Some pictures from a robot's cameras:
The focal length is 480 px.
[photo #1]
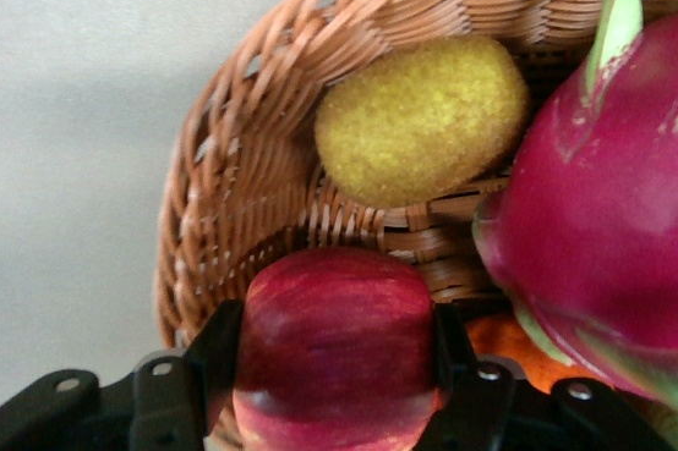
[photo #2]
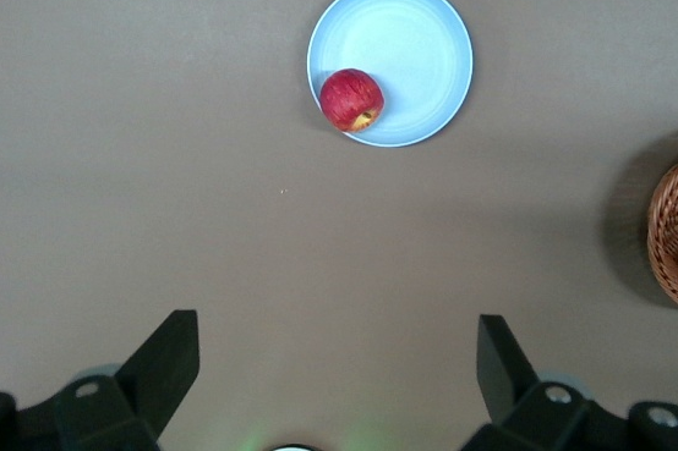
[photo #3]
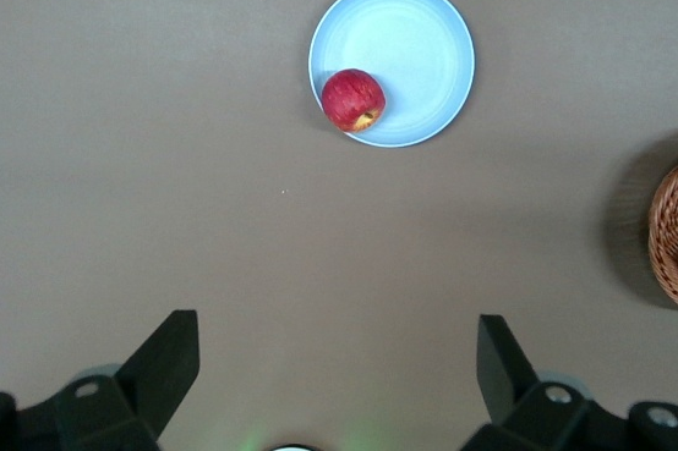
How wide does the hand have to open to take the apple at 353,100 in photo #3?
About 7.1 cm.
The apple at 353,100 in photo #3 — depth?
Roughly 53.6 cm.
